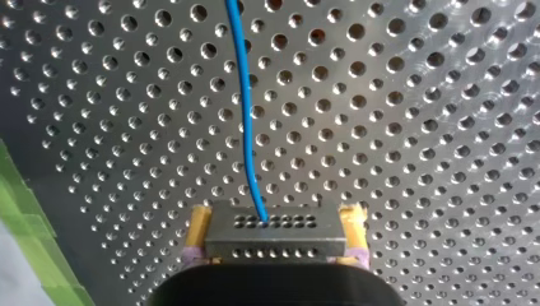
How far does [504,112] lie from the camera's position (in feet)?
0.711

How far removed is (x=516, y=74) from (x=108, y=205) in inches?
11.13

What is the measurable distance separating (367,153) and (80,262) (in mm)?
265

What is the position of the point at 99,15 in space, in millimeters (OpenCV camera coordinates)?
(-93, -80, 208)

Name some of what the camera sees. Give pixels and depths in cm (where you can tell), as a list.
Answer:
- grey connector (275, 241): 10.6 cm
- blue cable (246, 107)

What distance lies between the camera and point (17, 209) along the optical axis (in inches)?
12.13

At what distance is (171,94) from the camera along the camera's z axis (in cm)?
23.2

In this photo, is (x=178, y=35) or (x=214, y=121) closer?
(x=178, y=35)

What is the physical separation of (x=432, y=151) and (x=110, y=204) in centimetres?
23.2

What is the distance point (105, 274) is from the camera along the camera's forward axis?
0.346 m

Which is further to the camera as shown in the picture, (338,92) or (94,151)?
(94,151)

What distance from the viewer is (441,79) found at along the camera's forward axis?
209mm

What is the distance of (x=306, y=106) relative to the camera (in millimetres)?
227

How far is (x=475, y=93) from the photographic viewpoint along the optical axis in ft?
0.699

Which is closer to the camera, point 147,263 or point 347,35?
point 347,35

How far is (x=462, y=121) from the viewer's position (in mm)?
229

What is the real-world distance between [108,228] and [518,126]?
0.295 m

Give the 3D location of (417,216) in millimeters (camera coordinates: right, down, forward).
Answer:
(101, 36, 267)
